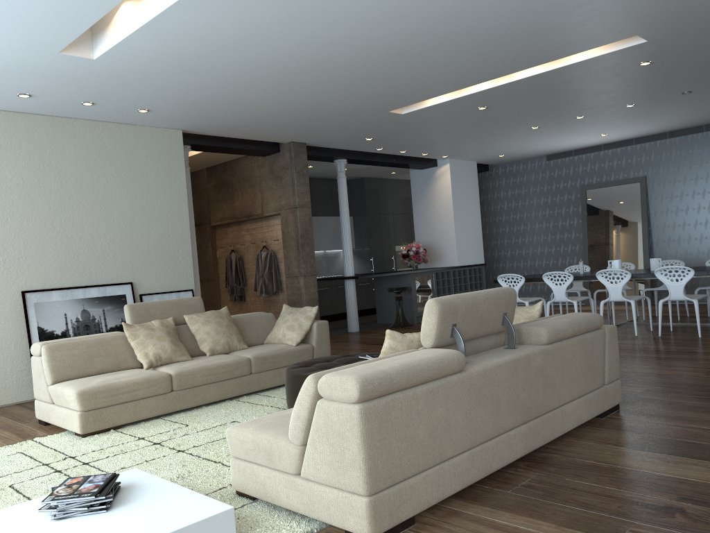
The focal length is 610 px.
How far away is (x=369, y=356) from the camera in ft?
16.4

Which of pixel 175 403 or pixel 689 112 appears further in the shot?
pixel 689 112

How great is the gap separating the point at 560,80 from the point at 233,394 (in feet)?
15.9

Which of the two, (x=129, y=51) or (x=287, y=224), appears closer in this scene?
(x=129, y=51)

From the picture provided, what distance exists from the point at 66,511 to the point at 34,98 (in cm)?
474

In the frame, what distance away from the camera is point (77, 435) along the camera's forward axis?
465cm

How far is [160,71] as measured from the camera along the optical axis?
5.50 meters

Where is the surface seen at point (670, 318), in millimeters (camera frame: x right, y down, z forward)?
(3919, 641, 7630)

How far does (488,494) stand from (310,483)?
88cm

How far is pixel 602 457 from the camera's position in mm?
3331

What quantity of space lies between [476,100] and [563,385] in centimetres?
468

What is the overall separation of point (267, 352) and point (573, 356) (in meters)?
3.01

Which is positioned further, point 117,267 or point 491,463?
point 117,267

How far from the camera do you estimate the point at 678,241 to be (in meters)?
10.7

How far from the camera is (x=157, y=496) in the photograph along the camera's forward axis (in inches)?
108

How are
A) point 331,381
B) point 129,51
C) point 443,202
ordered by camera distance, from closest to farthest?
point 331,381 < point 129,51 < point 443,202

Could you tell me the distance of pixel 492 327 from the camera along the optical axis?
3519 mm

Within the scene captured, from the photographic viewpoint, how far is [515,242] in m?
12.9

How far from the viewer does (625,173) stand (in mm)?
11231

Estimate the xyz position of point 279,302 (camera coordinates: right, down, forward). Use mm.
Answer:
(-1175, 568, 9600)

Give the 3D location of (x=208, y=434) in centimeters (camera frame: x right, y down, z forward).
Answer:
(-105, 120, 438)

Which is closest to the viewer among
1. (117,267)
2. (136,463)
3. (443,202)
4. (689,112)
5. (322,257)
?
(136,463)

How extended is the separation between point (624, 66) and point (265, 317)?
4.64 metres
